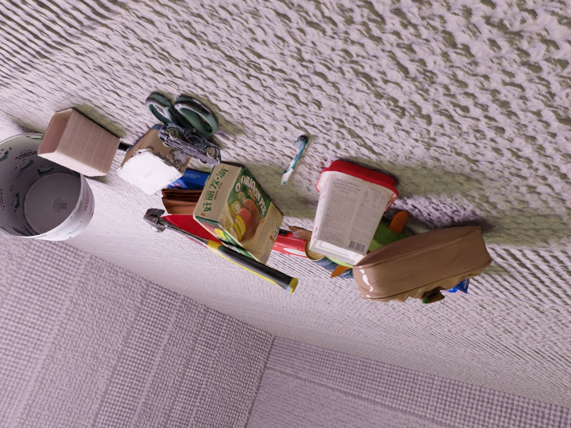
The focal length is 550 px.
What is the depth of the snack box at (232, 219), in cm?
104.0
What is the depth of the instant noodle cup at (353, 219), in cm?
81.8
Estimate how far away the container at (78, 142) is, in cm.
101.4
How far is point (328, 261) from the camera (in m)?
1.093
